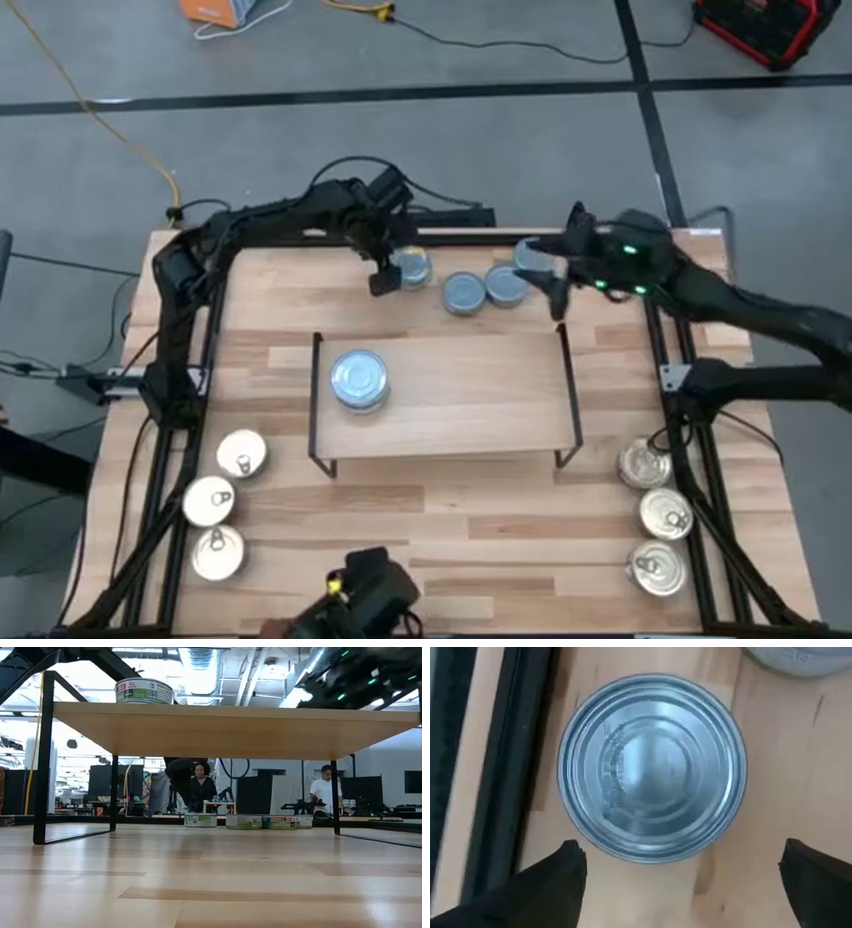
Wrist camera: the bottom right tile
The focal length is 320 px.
Query: how far from the blue-grey tin at pixel 651,767 are the gripper tips right now
Options: 4.8 centimeters | 3.4 centimeters
Result: 4.8 centimeters
Query: How far should I advance the hand so its fingertips are level with the black frame bar at pixel 522,749?
Options: 12.5 centimeters | 6.7 centimeters | 3.6 centimeters
Result: 6.7 centimeters
Query: Which side of the fingers is the black frame bar at pixel 522,749 on, and how far over?
Options: 7.8 centimeters left | 7.8 centimeters right
Result: 7.8 centimeters left
